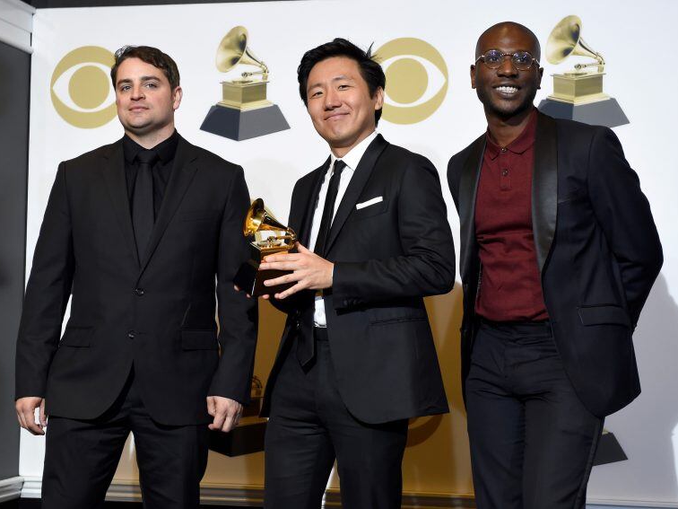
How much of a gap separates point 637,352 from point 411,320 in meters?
2.05

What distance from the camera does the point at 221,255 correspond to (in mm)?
2637

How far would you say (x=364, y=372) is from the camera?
7.52ft

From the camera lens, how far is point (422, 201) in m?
2.36

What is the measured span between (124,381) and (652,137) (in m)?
2.85

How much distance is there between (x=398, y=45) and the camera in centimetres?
417

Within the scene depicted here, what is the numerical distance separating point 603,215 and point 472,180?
1.33ft

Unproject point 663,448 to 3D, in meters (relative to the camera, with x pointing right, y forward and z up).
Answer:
(1.58, 3.92, -0.94)

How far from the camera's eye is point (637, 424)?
3944mm

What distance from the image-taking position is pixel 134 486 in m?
4.31

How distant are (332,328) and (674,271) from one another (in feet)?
7.61

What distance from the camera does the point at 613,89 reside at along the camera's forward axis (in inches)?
158

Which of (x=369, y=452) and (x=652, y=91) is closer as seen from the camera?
(x=369, y=452)

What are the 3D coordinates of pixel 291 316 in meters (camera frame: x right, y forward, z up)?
(-0.15, 2.50, -0.19)

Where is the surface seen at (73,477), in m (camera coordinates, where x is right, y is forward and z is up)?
(-0.82, 2.49, -0.69)

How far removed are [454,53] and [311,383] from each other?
2.36 metres

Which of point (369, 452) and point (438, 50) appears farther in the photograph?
point (438, 50)

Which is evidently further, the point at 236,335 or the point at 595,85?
the point at 595,85

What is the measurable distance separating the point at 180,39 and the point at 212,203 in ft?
6.65

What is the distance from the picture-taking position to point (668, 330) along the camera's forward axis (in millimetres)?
3932

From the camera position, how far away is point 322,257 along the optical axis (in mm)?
2408
